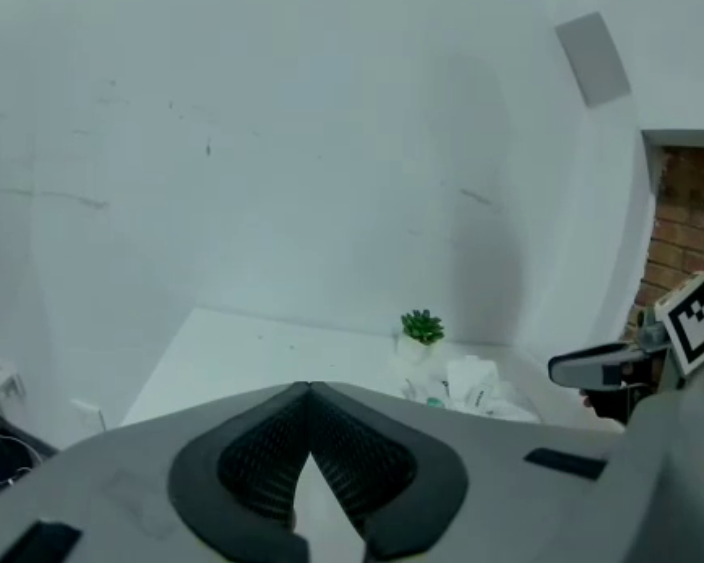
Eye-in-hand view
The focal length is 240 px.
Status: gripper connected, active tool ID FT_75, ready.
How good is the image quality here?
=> It is fairly soft and dim, with a cool tint and wide-angle distortion.
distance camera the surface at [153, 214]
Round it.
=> 28 cm
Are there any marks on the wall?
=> Yes, the white wall has several dark scuffs and streaks.
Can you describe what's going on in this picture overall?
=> A gripper with dark, textured fingers is in the foreground, facing a white surface set against a scuffed white wall. A small green succulent in a white pot sits on the surface beside some crumpled white material. At the right edge there are bricks, part of another device and a black-and-white square marker.
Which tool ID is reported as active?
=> FT_75
